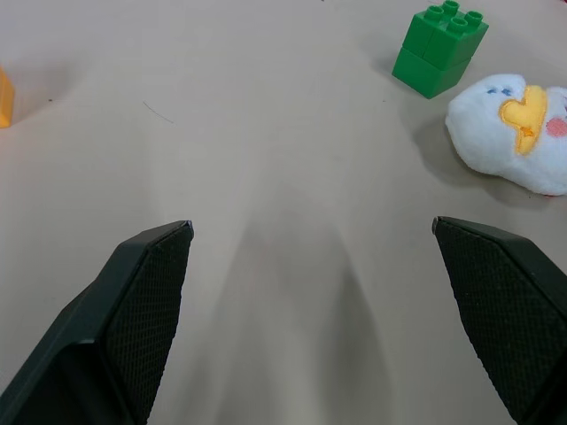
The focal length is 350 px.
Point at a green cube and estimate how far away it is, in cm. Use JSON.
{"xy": [441, 50], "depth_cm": 19.7}
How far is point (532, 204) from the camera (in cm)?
17.6
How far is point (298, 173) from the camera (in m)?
0.17
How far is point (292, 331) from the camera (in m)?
0.13
